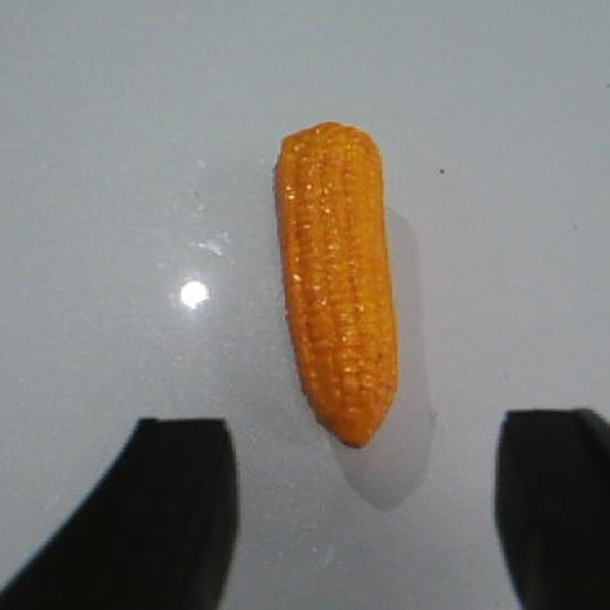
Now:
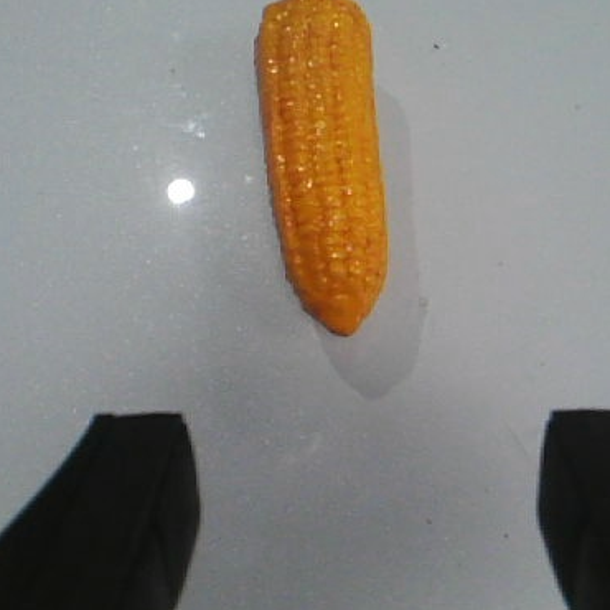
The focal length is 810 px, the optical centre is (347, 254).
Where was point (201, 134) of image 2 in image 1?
[222, 253]
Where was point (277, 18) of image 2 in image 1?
[295, 150]
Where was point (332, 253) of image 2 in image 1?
[345, 367]
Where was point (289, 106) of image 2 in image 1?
[305, 229]
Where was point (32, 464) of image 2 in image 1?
hidden
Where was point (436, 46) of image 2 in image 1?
[441, 171]
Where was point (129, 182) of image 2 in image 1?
[153, 298]
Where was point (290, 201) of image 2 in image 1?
[306, 318]
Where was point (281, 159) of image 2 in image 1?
[297, 278]
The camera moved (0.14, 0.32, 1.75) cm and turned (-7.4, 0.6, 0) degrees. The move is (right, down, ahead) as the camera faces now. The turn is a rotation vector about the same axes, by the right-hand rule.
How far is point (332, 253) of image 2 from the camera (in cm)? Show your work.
Same point in image 1: (345, 367)
Lens distortion: small
Corrected for the turn = (345, 367) rotated by (7.4, -0.6, 0) degrees = (337, 262)
Shift in y = 262 - 253 = 9 px, too small to triangulate
Estimated depth ≈ 26.8 cm
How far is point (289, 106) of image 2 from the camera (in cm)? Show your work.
Same point in image 1: (305, 229)
Lens distortion: small
Corrected for the turn = (305, 229) rotated by (7.4, -0.6, 0) degrees = (296, 123)
Shift in y = 123 - 106 = 17 px
Pixels from centre = 123 - 254 = -131 px
Depth = (focal length * move down - pixels from centre * move ahead) / shift = (810 * 0.32 - (-131) * 1.75) / 17 = (259.2 - (-229.25)) / 17 = 488.45 / 17 = 28.7 cm
